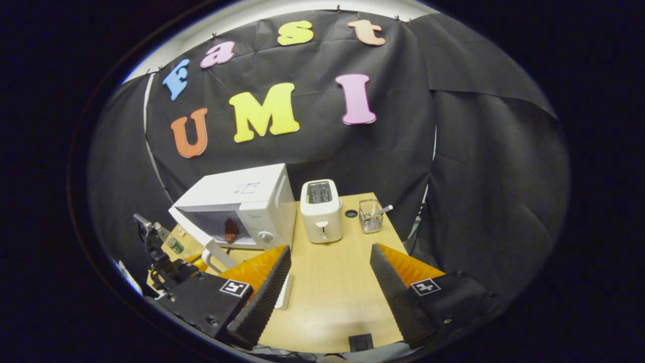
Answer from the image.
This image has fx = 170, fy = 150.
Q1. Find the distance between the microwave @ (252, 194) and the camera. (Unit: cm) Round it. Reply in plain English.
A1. From the viewpoint of this photo, the microwave @ (252, 194) is 44 cm away.

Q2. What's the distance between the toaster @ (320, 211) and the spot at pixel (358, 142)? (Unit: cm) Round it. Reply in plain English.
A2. Between the toaster @ (320, 211) and the spot at pixel (358, 142), the distance is 50 cm.

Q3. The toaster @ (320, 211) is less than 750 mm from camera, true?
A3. Yes

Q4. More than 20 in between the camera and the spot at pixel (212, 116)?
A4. Yes

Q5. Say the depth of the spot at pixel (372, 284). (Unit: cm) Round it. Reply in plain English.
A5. Looking through the camera, the spot at pixel (372, 284) is about 37 cm away.

